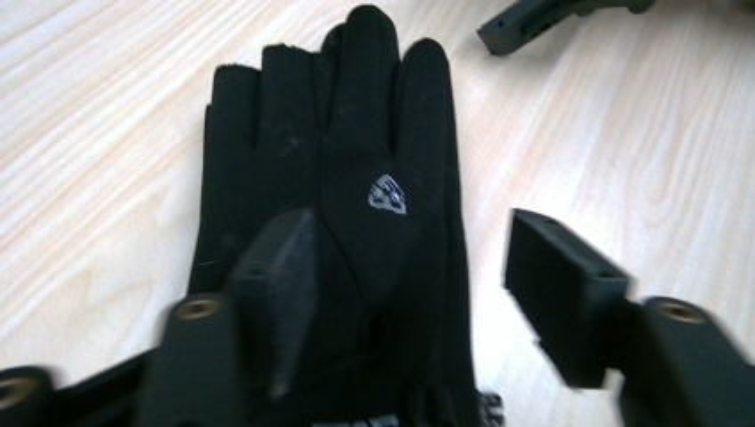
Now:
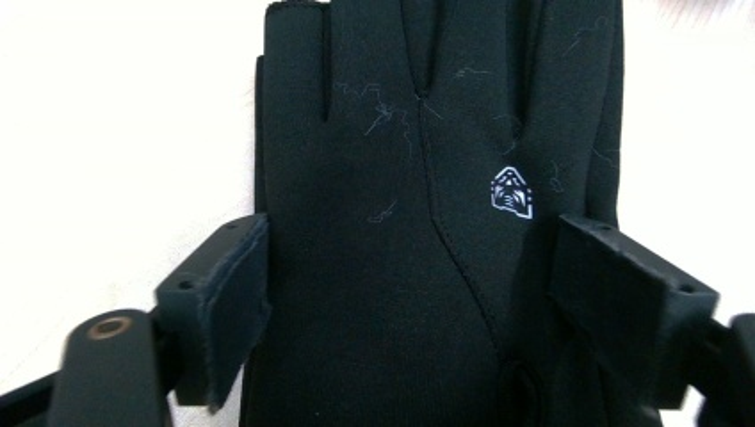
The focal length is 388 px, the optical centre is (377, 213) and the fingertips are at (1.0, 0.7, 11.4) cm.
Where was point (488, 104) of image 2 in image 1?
[368, 137]
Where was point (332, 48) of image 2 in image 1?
[261, 99]
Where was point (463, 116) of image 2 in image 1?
[350, 145]
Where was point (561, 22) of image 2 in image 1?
[414, 88]
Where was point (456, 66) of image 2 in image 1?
[346, 113]
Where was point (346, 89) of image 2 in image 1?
[268, 127]
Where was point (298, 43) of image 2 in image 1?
[237, 95]
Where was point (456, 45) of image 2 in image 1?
[347, 99]
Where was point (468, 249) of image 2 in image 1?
[347, 233]
